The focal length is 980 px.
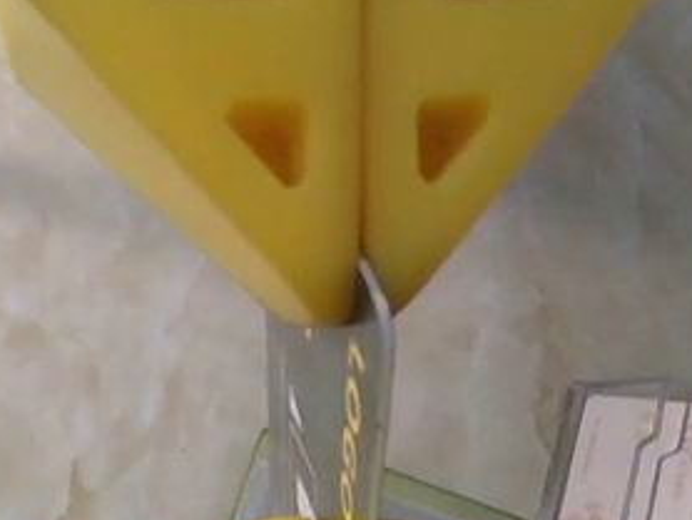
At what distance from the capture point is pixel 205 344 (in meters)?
0.376

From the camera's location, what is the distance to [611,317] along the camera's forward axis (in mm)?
424

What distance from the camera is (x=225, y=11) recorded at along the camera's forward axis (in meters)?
0.061

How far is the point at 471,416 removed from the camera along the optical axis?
1.291 ft

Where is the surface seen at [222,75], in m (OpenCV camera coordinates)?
(-0.008, -0.012, 0.062)

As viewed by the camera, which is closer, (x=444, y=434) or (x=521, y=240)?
(x=444, y=434)

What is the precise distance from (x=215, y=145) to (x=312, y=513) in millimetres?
41

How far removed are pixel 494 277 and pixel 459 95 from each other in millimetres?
355

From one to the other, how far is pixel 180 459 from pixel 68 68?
1.018 feet

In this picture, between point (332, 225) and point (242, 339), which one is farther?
point (242, 339)

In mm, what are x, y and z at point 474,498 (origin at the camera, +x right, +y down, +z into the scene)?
(49, 90, 379)

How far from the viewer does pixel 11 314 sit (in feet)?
1.182

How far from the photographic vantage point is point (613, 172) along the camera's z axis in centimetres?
44.9

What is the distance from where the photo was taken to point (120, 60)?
6.0 cm

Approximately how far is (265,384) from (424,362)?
6.6cm

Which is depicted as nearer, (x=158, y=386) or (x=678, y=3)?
(x=158, y=386)

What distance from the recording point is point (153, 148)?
65mm

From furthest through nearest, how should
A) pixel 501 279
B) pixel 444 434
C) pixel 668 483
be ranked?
1. pixel 501 279
2. pixel 444 434
3. pixel 668 483

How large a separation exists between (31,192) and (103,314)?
2.22 inches

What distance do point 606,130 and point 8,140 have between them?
266mm

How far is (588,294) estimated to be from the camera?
0.425m

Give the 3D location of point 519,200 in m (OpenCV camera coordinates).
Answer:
(0.076, -0.027, 0.431)

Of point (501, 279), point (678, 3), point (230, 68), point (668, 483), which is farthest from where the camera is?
point (678, 3)
